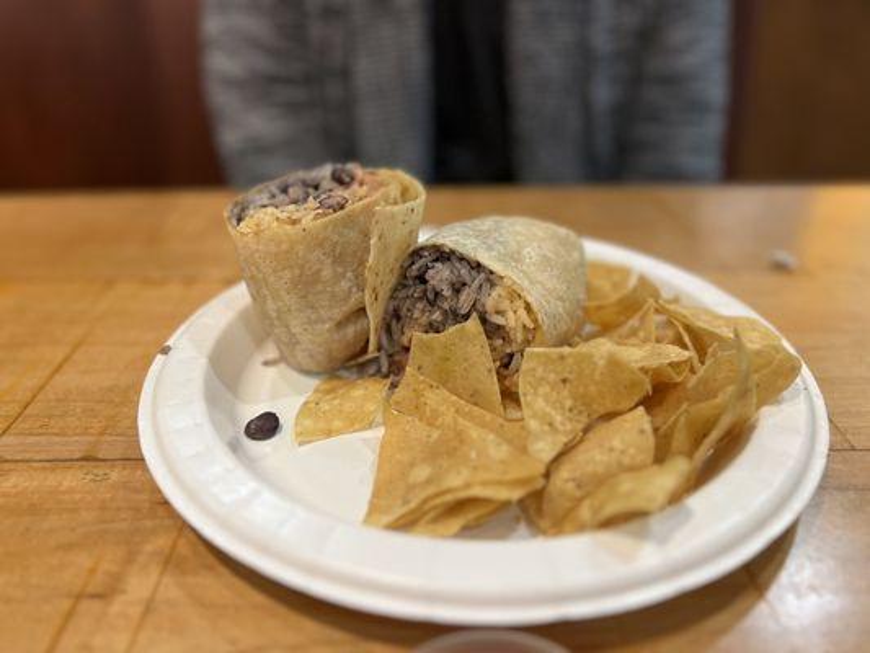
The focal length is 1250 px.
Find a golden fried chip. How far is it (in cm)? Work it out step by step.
Pixel: (444, 467)
Endpoints: (376, 472), (539, 462)
Apparent size = sqrt((539 - 376)**2 + (472 - 462)**2) = 163 px
Actual size ~ 6.0 cm
Distance from the camera = focal length * actual size / apparent size = 1250 * 6.0 / 163 = 46.0 cm
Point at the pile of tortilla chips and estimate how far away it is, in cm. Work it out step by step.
Pixel: (570, 415)
Endpoints: (301, 439), (795, 361)
Apparent size = sqrt((795 - 301)**2 + (439 - 361)**2) = 500 px
Actual size ~ 19.2 cm
Distance from the camera = focal length * actual size / apparent size = 1250 * 19.2 / 500 = 48.0 cm
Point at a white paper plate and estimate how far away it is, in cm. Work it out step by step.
Pixel: (467, 568)
Endpoints: (149, 461), (785, 524)
Apparent size = sqrt((785 - 149)**2 + (524 - 461)**2) = 639 px
Actual size ~ 22.4 cm
Distance from the camera = focal length * actual size / apparent size = 1250 * 22.4 / 639 = 43.8 cm
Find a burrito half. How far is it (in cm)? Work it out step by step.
Pixel: (325, 257)
Endpoints: (289, 363), (356, 165)
Apparent size = sqrt((356 - 289)**2 + (363 - 165)**2) = 209 px
Actual size ~ 8.9 cm
Distance from the camera = focal length * actual size / apparent size = 1250 * 8.9 / 209 = 53.2 cm
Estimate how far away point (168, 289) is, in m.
0.666
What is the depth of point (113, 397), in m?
0.551
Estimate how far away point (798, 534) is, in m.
0.461
